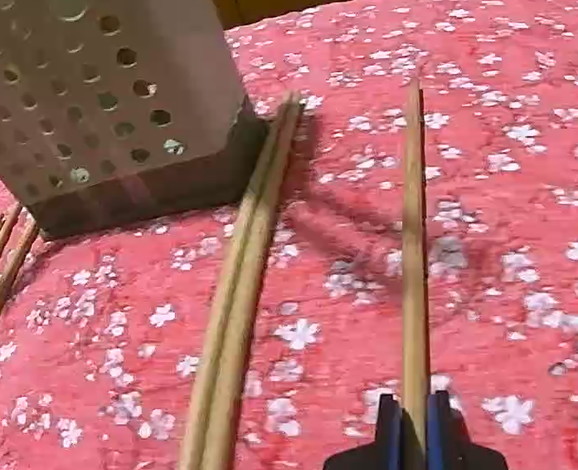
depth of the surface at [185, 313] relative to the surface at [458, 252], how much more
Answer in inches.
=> Approximately 1.0 inches.
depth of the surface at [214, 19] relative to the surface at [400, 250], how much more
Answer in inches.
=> Approximately 1.4 inches.
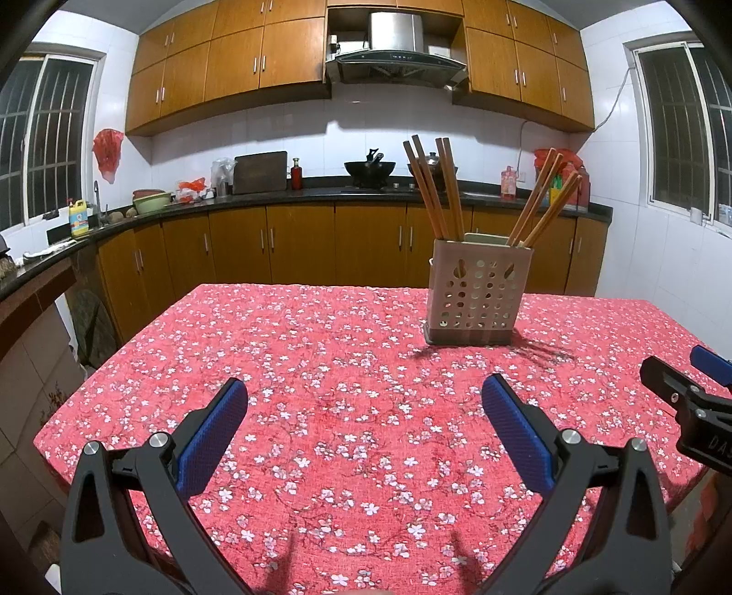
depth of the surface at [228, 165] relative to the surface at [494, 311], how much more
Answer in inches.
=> Approximately 54.2 inches.
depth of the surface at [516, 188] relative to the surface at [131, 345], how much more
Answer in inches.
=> Approximately 61.4 inches.
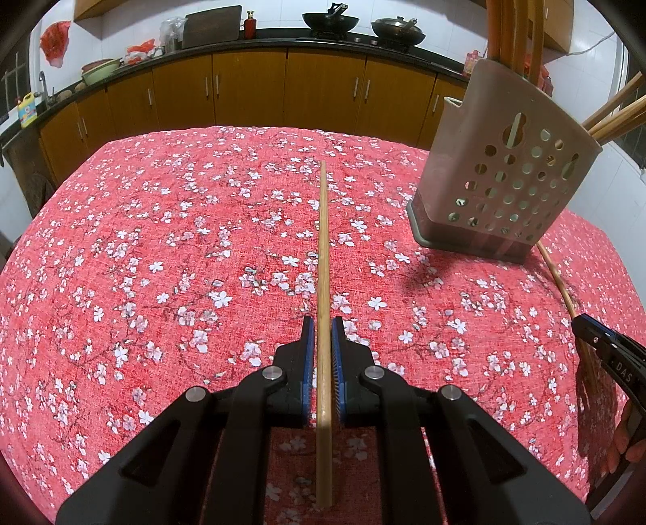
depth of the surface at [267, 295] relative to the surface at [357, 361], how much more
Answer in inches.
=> Approximately 2.3 inches.
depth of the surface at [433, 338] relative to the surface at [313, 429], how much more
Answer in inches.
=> Approximately 1.4 inches.
